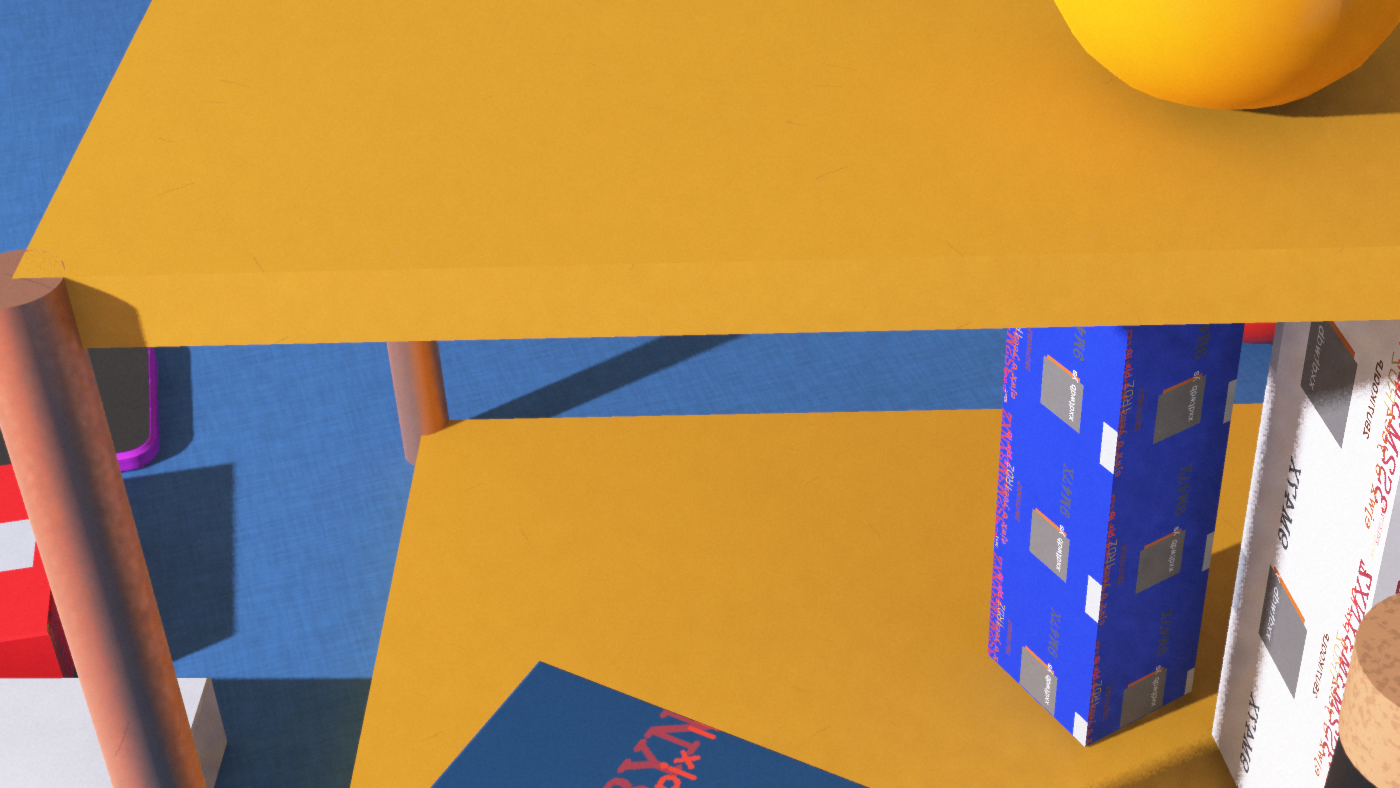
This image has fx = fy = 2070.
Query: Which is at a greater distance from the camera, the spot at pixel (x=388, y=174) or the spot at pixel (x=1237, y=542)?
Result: the spot at pixel (x=1237, y=542)
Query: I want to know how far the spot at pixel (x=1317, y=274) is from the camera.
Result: roughly 326 mm
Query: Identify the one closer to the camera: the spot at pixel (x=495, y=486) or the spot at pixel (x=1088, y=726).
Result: the spot at pixel (x=1088, y=726)
